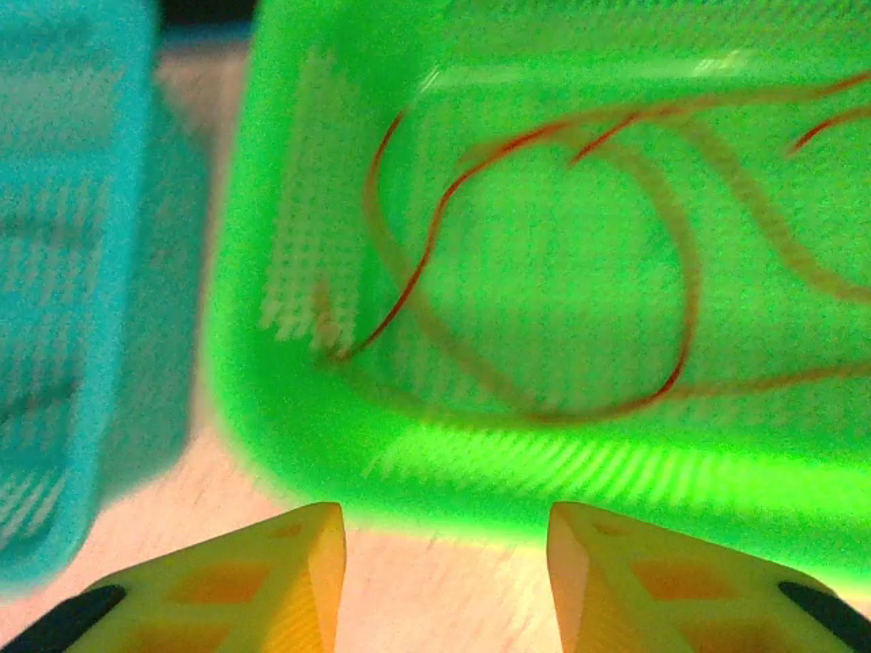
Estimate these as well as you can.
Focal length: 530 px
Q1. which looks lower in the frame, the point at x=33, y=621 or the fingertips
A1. the point at x=33, y=621

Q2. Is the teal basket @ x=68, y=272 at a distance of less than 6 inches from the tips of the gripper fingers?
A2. no

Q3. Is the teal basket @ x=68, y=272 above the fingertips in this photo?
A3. yes

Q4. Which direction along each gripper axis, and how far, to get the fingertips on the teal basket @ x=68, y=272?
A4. 9.3 inches left, 1.7 inches down, 9.8 inches forward

